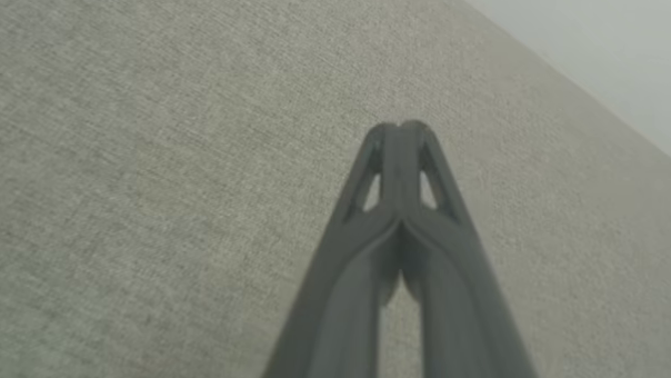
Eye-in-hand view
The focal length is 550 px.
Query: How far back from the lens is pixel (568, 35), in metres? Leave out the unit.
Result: 0.609
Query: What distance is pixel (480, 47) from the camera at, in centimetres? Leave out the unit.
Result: 37.6
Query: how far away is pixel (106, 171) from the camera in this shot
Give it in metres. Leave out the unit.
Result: 0.184
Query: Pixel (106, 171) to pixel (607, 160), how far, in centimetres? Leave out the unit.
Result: 33.6
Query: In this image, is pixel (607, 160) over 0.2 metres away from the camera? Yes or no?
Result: Yes.
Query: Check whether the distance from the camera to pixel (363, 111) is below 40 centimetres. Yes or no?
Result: Yes.
